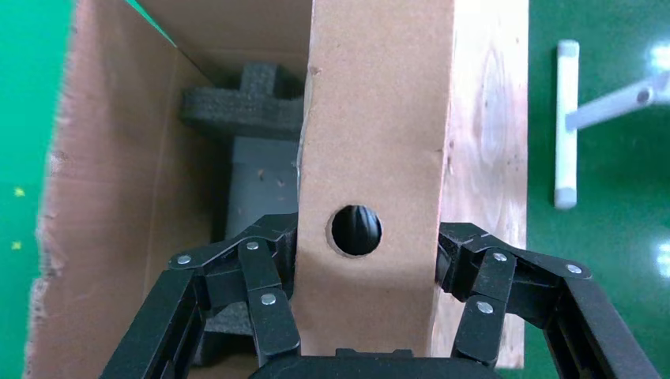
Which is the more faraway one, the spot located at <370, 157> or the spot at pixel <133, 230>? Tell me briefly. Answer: Probably the spot at pixel <133, 230>.
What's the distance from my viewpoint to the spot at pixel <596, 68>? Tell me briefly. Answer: Looks like 113.3 cm.
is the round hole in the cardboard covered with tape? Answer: no, it's open
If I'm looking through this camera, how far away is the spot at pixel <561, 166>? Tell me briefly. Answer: I'd estimate 110.2 cm.
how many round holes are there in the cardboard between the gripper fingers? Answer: just one
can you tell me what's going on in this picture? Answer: a black gripper is positioned around a brown cardboard piece with a round hole in it, next to an open cardboard box with dark foam inside, with a green floor around them.
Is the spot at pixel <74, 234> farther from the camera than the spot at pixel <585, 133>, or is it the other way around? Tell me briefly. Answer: The spot at pixel <585, 133> sits farther back.
